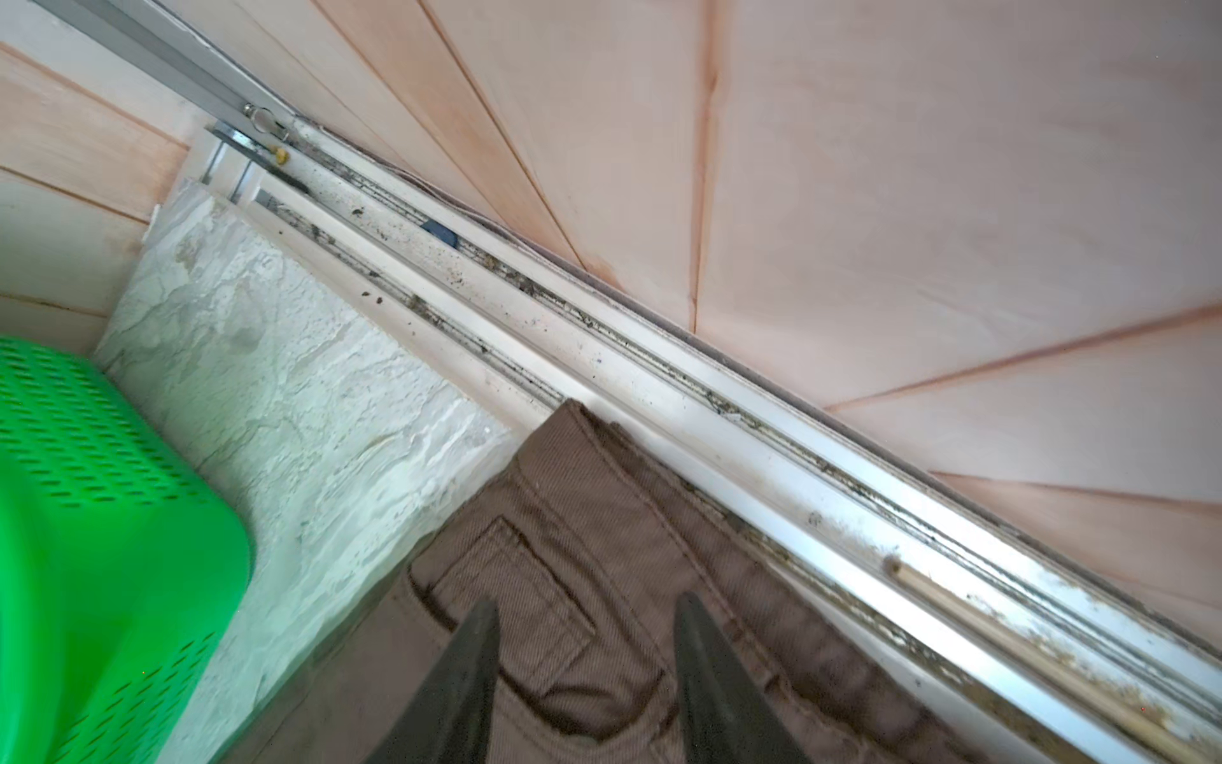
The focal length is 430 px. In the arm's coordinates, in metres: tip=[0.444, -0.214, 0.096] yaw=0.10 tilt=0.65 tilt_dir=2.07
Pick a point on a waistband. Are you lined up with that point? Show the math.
Waistband: at (596, 449)
Spot straight below the gripper: (633, 534)
Gap right in the image ≈ -0.013 m
Gap up in the image ≈ 0.031 m
Image right, in the arm's axes = (cos(yaw), sin(yaw)) = (cos(0.10), sin(0.10)) = (0.995, 0.100)
Image up, in the arm's axes = (-sin(yaw), cos(yaw)) = (-0.100, 0.995)
Move = gap right × image right + gap up × image up = -0.013 × (0.995, 0.100) + 0.031 × (-0.100, 0.995) = (-0.016, 0.030) m
Target = tip + move = (0.444, -0.214) + (-0.016, 0.030) = (0.428, -0.184) m
Length of the move = √((-0.016)² + 0.030²) = 0.034 m
Lined up (within 0.02 m)? 0.034 ≥ 0.02, so no
